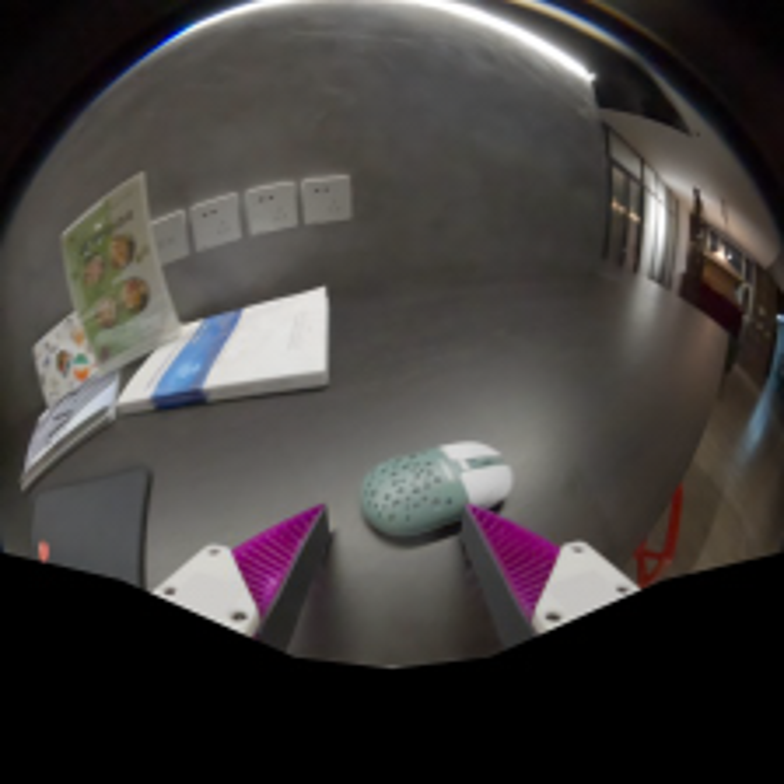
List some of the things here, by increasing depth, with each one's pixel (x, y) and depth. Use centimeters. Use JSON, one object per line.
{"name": "green and white computer mouse", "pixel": [425, 491], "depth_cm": 18.4}
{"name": "white booklet", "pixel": [281, 344], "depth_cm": 35.7}
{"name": "white wall socket", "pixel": [169, 232], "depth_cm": 36.4}
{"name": "white wall socket", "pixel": [215, 222], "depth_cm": 39.8}
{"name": "white wall socket", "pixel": [271, 208], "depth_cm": 43.0}
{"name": "white wall socket", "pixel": [327, 201], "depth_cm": 46.2}

